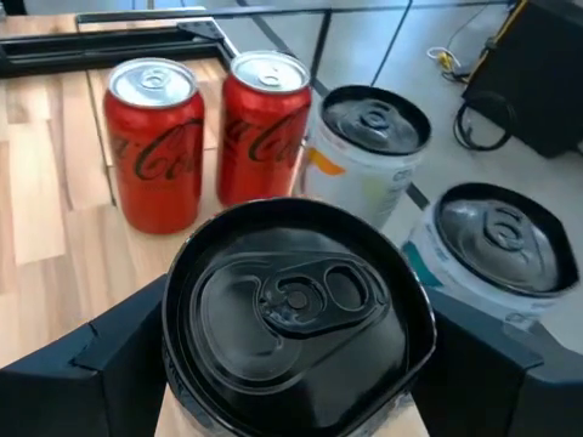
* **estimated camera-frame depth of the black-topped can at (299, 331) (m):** 0.081
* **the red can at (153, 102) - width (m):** 0.059
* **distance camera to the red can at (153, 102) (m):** 0.231
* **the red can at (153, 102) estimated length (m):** 0.126
